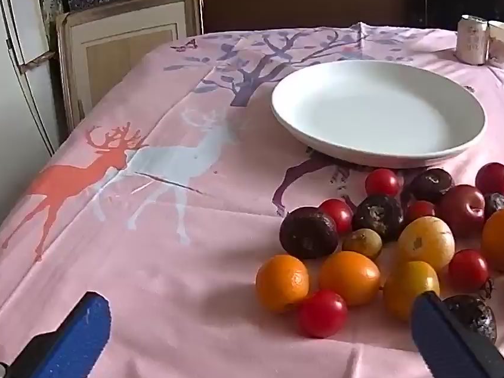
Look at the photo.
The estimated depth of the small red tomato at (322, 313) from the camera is 20.4 cm.
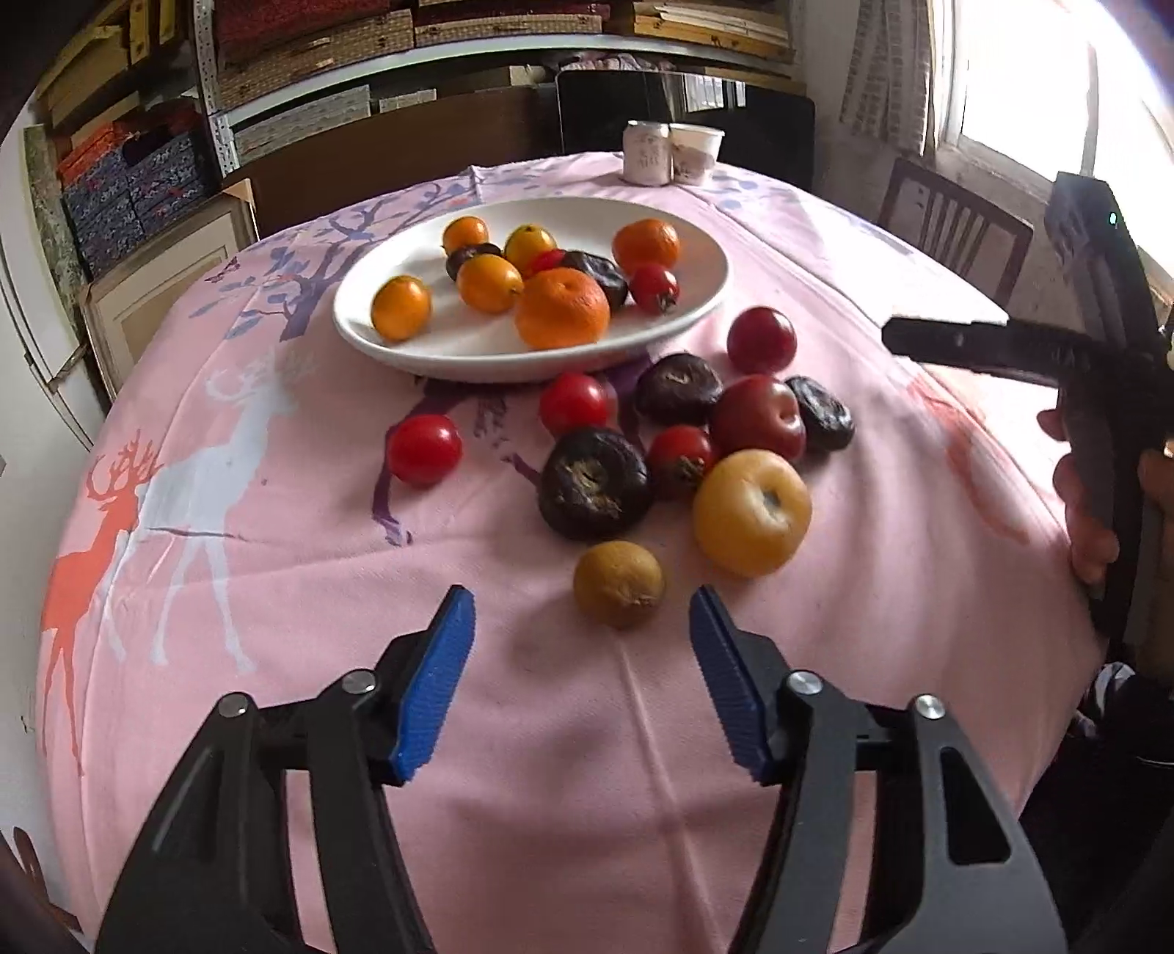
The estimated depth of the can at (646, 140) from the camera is 44.8 cm.
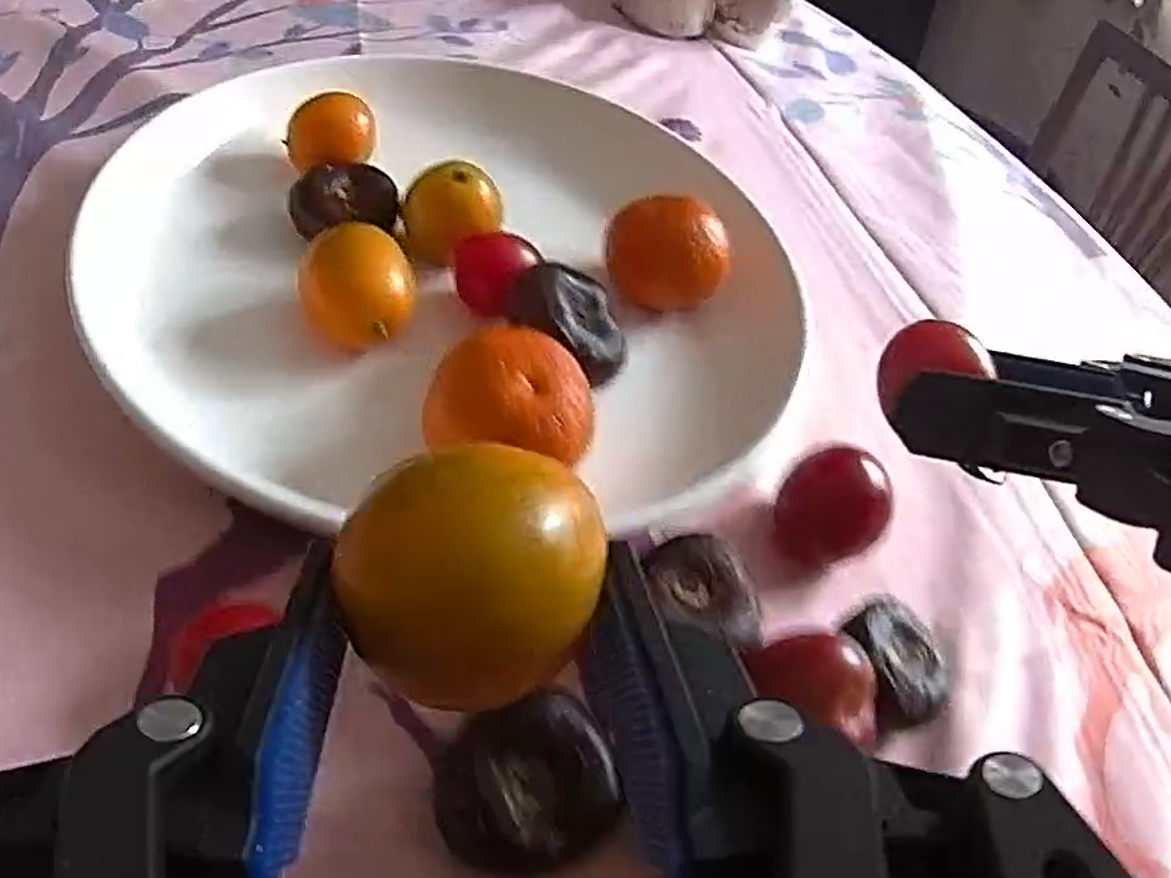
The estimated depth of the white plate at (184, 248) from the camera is 28.2 cm.
